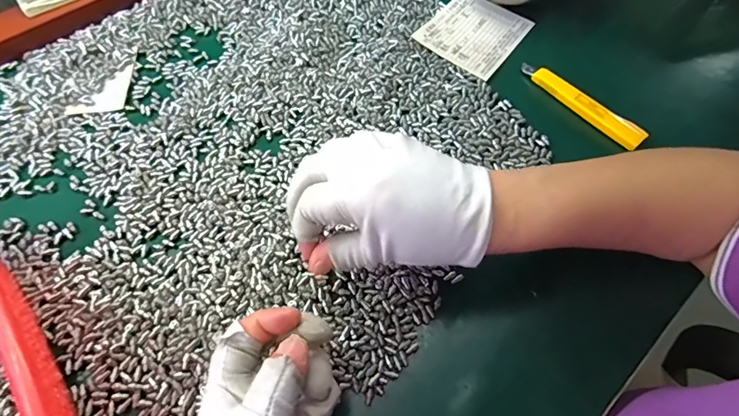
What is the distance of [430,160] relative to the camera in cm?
24.4

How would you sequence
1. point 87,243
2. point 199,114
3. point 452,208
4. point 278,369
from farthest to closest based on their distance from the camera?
point 199,114
point 87,243
point 452,208
point 278,369

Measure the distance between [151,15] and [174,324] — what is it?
331 mm

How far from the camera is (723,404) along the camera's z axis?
0.765ft

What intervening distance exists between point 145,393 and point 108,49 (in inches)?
12.92

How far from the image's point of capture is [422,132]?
14.70 inches

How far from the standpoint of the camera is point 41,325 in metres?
0.303

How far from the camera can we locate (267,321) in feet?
0.767

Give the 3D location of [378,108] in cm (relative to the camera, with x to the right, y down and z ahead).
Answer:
(0.9, -9.2, 38.0)

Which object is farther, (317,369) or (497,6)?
(497,6)

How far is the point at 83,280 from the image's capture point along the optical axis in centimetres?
31.5

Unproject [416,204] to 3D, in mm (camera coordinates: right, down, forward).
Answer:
(26, -2, 223)

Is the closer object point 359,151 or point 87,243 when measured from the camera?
point 359,151

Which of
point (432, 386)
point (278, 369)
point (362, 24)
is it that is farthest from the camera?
point (362, 24)

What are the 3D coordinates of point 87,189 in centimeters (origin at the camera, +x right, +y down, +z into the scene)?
(-23.2, -1.6, 35.6)

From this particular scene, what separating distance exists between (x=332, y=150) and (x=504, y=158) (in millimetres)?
173

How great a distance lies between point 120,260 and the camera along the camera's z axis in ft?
1.067

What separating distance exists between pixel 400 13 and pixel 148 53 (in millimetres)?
261

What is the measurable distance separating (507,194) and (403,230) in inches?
2.54

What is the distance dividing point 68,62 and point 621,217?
1.621 feet

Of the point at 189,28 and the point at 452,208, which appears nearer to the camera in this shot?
the point at 452,208

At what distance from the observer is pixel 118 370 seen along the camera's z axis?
0.944 feet

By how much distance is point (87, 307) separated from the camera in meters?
0.303
